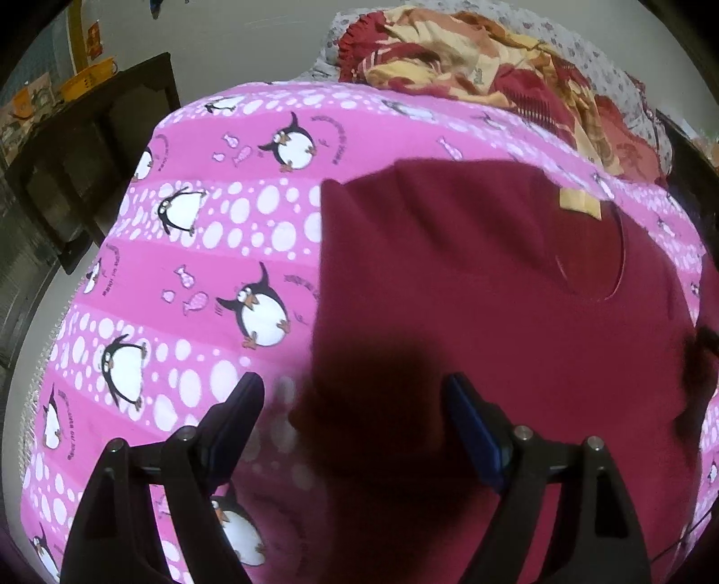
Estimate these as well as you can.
(1) Locate a maroon shirt with one point.
Solution: (472, 292)
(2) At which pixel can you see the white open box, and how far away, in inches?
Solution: I can't find the white open box in this picture.
(3) In this picture, how far from the camera is the spot at pixel (314, 227)? Tell me briefly.
Solution: It's 7.6 inches away.
